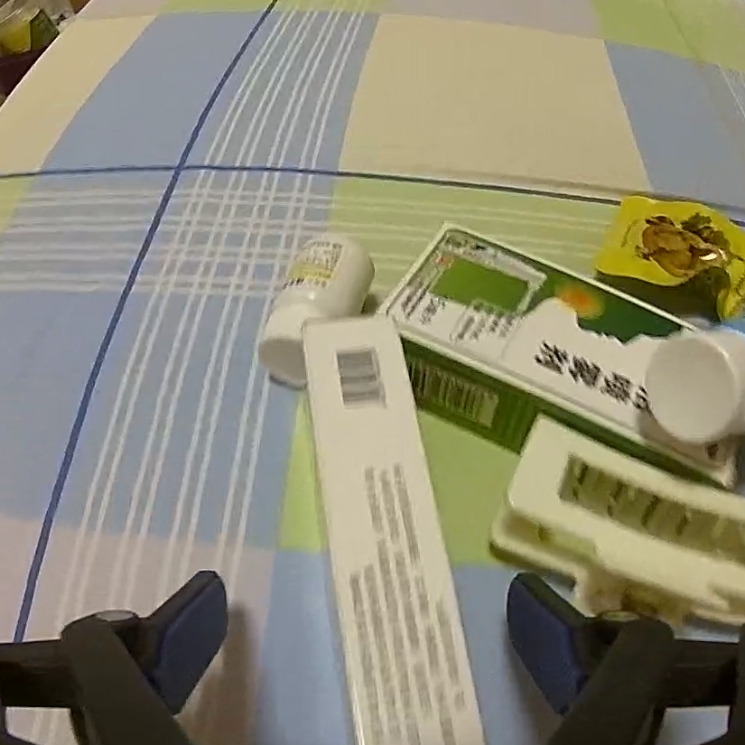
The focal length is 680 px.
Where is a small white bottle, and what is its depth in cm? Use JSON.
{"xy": [317, 297], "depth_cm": 20.6}
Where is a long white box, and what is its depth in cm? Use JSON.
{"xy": [388, 532], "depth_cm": 15.2}
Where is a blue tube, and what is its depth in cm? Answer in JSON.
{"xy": [740, 376], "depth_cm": 14.6}
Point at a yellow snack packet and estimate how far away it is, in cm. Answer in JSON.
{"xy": [703, 253], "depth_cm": 23.6}
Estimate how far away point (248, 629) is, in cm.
17.6
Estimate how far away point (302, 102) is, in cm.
31.1
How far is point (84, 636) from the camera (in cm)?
9.1
